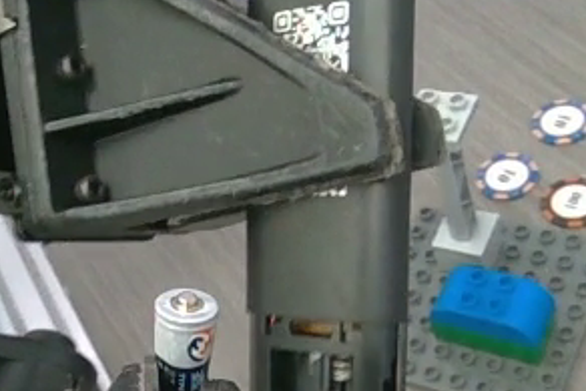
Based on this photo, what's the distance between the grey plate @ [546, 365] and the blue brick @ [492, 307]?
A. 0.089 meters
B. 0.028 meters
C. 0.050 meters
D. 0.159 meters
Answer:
C. 0.050 meters
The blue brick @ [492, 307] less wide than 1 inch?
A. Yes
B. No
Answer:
B. No
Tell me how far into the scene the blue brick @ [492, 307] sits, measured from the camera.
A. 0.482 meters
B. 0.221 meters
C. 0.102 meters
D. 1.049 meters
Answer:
A. 0.482 meters
